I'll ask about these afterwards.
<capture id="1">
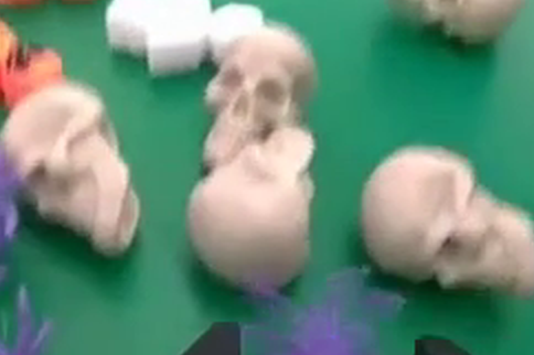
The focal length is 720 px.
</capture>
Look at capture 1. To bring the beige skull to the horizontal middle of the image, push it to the right.
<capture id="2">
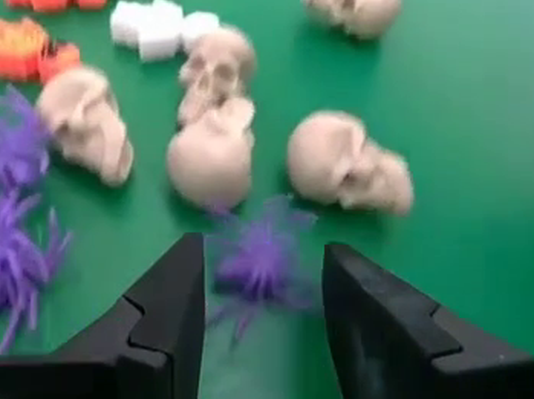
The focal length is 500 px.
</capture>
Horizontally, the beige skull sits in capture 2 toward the left.
